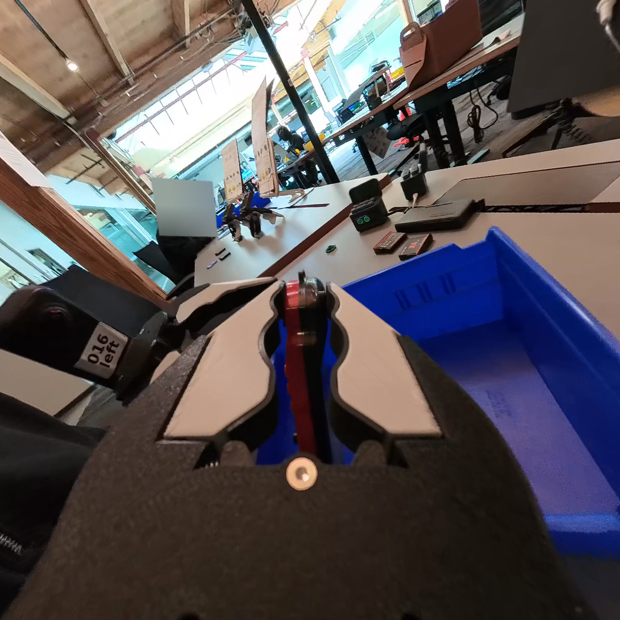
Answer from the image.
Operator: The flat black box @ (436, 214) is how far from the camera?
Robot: 45.9 centimeters from the camera.
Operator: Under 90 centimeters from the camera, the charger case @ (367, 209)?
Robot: Yes
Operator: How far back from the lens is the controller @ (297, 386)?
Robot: Close to 13.3 centimeters.
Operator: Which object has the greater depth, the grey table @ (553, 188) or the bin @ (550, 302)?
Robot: The grey table is more distant.
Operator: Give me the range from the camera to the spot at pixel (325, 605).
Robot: Roughly 3.8 centimeters from the viewpoint.
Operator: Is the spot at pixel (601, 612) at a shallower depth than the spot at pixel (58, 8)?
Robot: Yes
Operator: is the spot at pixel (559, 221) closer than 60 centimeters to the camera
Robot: Yes
